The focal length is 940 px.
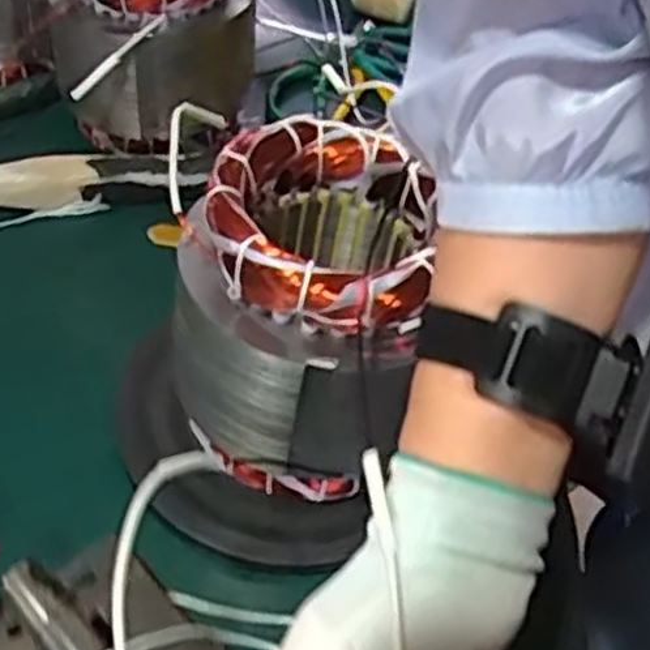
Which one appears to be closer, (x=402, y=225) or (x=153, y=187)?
(x=402, y=225)

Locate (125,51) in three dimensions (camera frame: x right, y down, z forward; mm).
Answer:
(-137, -188, 632)

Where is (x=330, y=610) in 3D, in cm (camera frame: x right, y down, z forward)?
(0.2, 10.0, 34.3)

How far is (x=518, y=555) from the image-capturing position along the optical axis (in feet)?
1.123

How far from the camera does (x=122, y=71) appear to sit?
0.644m

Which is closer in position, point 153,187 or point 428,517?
point 428,517

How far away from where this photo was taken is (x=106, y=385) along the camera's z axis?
0.563 metres

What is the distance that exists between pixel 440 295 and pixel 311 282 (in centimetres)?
8.5

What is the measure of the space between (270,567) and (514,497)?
20.1cm

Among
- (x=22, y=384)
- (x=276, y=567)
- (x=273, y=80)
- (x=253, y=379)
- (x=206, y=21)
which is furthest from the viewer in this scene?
(x=273, y=80)

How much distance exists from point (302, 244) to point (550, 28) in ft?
0.785

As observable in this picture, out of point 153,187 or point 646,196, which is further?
point 153,187

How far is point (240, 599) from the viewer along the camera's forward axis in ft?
1.632

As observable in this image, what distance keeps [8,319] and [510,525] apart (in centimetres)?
39.1

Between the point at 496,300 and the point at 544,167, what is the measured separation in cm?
4.9

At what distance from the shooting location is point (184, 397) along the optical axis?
52.7 centimetres

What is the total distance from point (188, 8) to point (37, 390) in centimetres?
28.1

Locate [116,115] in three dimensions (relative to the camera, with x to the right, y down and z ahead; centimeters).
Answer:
(-15.4, -15.5, 68.2)

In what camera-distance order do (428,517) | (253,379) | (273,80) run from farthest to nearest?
(273,80), (253,379), (428,517)

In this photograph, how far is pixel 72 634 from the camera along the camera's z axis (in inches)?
16.63

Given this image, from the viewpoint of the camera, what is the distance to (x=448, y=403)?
1.106ft

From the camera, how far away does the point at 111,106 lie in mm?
672

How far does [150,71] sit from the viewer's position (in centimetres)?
65.8
